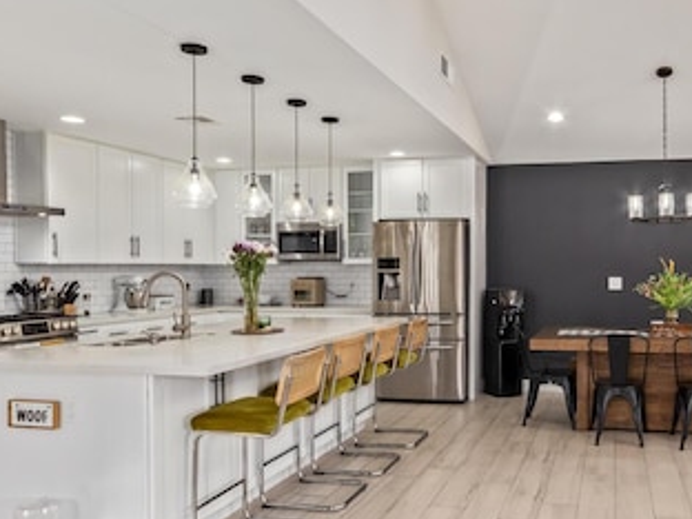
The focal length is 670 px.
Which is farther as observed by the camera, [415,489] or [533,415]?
[533,415]

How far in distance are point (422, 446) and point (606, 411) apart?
4.99ft

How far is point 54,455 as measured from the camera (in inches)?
128

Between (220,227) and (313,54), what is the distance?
428 centimetres

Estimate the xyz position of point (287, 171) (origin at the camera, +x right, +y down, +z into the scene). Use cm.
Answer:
(-55, -91, 737)

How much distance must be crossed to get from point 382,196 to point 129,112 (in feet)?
8.16

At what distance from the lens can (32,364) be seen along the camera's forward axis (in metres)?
3.25

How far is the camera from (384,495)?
3904mm

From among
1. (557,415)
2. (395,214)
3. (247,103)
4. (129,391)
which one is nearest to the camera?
(129,391)

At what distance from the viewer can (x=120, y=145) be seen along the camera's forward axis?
6551 millimetres

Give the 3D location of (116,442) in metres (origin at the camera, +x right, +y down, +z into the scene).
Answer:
(-0.95, 0.79, 3.15)

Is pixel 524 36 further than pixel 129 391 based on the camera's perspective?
Yes

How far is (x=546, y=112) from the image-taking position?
5951mm

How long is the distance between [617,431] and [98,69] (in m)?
4.39

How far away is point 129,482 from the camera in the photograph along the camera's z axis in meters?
3.13

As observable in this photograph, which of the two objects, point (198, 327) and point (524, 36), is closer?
point (524, 36)

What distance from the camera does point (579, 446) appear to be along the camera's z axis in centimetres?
468

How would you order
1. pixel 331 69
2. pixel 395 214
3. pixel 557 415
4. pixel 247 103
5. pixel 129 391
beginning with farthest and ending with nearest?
1. pixel 395 214
2. pixel 557 415
3. pixel 247 103
4. pixel 331 69
5. pixel 129 391

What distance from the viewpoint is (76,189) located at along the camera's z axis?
618cm

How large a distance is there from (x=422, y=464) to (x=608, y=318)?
3254 mm

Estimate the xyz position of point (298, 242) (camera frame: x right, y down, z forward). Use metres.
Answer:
(-0.43, -0.16, 7.10)

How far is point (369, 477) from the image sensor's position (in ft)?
13.9

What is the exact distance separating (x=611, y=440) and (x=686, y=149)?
10.5 ft
